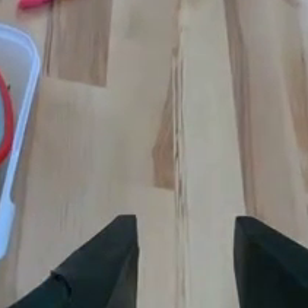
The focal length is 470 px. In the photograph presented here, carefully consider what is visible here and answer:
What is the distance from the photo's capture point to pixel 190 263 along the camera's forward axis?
248 mm

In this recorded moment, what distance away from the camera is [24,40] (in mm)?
241

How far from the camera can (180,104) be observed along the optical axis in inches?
11.75

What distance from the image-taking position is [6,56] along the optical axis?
0.245 metres

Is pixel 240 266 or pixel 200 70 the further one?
pixel 200 70

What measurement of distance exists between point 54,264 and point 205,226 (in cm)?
8.4

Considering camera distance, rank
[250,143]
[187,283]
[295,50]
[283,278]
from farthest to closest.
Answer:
1. [295,50]
2. [250,143]
3. [187,283]
4. [283,278]

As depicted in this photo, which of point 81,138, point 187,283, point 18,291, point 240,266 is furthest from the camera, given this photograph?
point 81,138

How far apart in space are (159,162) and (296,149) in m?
0.098

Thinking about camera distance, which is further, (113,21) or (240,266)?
(113,21)

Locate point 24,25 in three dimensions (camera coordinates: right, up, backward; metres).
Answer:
(-0.080, 0.079, -0.291)

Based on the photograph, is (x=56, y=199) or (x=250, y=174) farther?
(x=250, y=174)

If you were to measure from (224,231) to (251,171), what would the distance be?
0.046m

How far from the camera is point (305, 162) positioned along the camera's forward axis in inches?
12.03

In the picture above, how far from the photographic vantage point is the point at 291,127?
1.040 feet

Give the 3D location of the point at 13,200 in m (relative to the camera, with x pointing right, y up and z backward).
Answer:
(-0.070, -0.023, -0.235)

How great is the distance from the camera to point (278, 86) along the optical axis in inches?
13.09

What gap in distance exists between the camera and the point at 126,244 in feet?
0.286

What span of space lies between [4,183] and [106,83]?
0.112m

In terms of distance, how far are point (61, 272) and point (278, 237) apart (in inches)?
1.68

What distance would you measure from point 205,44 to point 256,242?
0.260 metres

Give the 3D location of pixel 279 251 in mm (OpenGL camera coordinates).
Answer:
(23, -18, -85)

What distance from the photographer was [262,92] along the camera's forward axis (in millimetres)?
326
